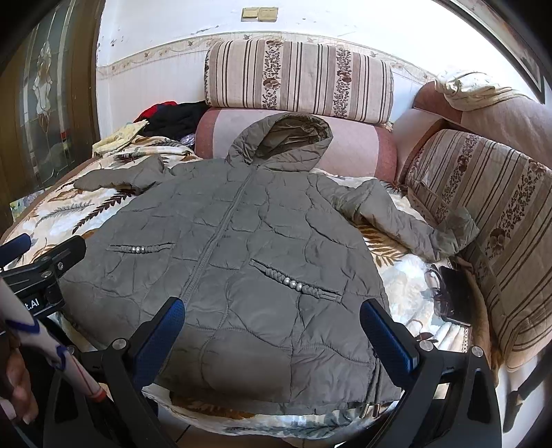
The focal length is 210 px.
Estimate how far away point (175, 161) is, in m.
0.692
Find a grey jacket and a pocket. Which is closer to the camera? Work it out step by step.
Grey jacket: pixel (250, 237), depth ≈ 36.4 cm
Pocket: pixel (288, 280), depth ≈ 29.1 cm
Compare the depths: 29.1 < 36.4
Answer: pocket
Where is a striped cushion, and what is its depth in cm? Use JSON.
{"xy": [294, 77], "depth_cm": 62.1}
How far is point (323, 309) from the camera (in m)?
0.259
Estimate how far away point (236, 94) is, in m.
0.666
